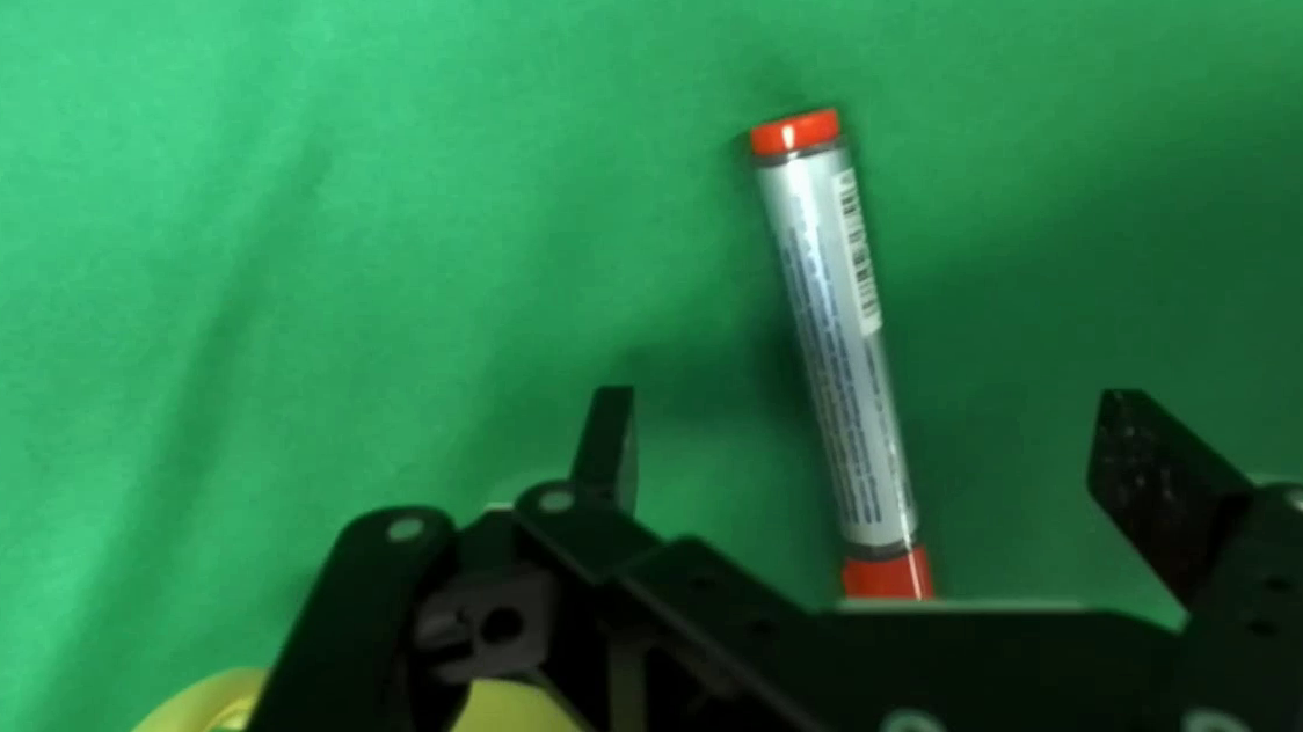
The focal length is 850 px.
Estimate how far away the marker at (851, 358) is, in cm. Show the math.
True size ≈ 1.6 cm
Edge pixels: (805, 368), (883, 352)
Size in pixels = √((883 - 805)² + (368 - 352)²) = 80 px
Distance from the camera = focal length · true size / size in pixels = 850 · 1.6 / 80 = 17.0 cm
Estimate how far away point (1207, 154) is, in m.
0.180
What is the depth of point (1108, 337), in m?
0.188
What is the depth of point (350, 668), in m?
0.085
